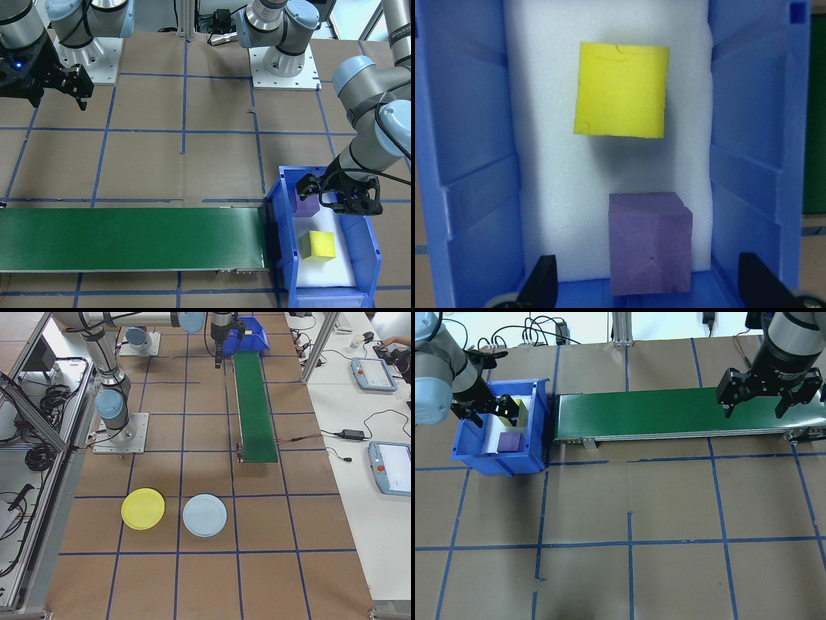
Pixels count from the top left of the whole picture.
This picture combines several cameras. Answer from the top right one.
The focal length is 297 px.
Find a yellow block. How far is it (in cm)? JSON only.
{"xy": [620, 89], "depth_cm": 19.3}
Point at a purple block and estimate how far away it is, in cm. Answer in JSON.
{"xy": [650, 243], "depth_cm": 20.8}
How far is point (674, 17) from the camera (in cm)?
24.7
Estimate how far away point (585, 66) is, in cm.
19.2
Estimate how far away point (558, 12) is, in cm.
24.5
